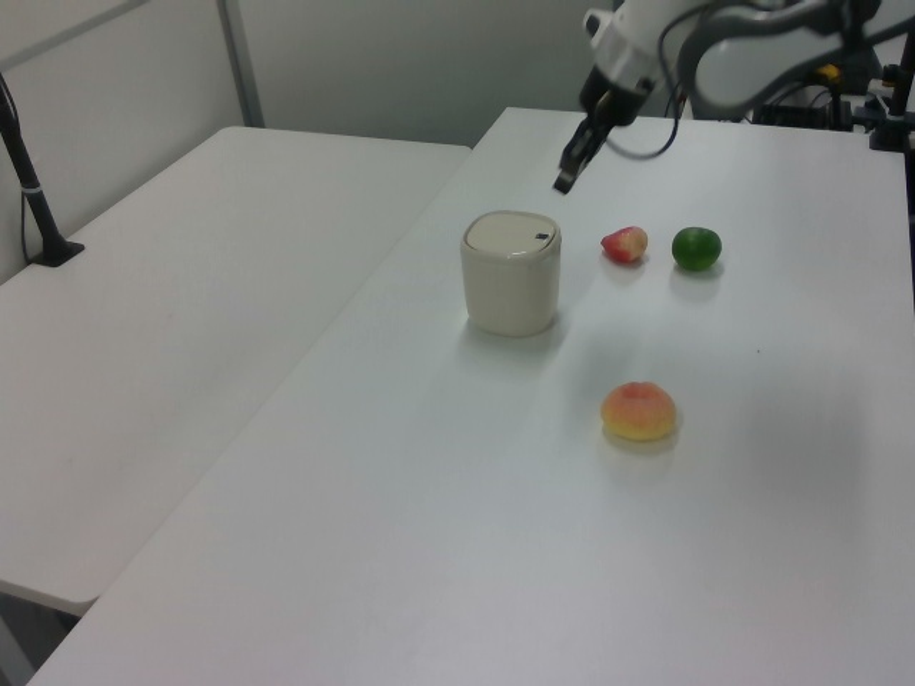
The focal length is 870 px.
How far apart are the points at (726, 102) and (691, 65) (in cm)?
5.1
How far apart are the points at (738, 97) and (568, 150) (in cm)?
23.2
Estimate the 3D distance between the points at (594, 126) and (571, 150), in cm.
3.9
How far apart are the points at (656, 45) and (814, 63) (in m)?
0.177
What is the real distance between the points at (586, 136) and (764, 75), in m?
0.246
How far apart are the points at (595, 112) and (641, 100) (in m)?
0.054
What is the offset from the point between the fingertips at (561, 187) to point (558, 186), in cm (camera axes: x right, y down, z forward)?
-0.6, 0.1, -1.7
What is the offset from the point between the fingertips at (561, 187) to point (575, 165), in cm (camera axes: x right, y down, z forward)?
0.7, -1.2, -9.1
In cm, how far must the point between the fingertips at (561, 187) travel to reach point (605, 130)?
10.1
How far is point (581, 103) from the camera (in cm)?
103.8
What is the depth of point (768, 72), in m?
0.844
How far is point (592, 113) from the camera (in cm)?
102.8
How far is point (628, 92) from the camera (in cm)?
102.0
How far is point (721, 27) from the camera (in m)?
0.845
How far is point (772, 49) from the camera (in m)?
0.833
